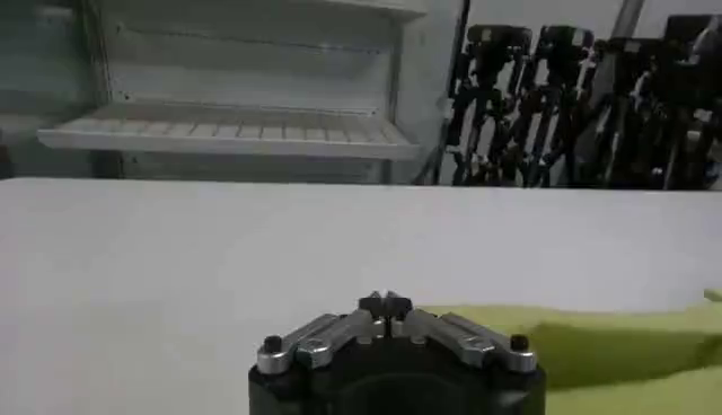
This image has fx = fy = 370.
The actual distance between the spot at pixel 422,115 and the spot at pixel 578,262 is close to 0.685m.
The range offset of the spot at pixel 346,123 beyond the spot at pixel 694,299 is 0.817m.
The actual distance between the spot at pixel 562,37 and the spot at pixel 694,299 is close to 1.023m.
Between the spot at pixel 26,28 and the spot at pixel 346,123, the distance is 0.875m.
Measured from the camera, the spot at pixel 578,262 is 0.407m away.
Looking through the camera, the spot at pixel 562,37 is about 1.125m away.
Seen from the camera, the spot at pixel 64,374 lies at a depth of 0.223m.
